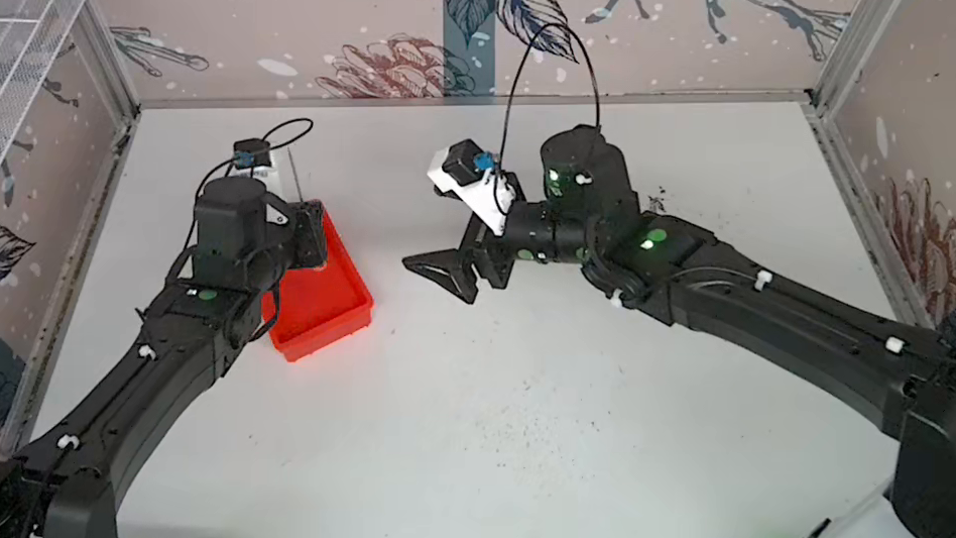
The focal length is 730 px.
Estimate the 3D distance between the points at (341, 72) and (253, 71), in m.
0.147
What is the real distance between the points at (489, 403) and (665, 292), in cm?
39.1
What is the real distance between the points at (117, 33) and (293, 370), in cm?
61.6
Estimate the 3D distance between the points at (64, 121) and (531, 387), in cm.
80.2
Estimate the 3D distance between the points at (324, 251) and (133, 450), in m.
0.318
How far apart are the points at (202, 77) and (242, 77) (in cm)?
6.6
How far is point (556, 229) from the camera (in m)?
0.669
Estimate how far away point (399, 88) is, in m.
1.263
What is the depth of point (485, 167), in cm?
65.5
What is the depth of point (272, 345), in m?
0.897
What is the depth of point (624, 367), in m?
0.935
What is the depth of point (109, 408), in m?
0.498
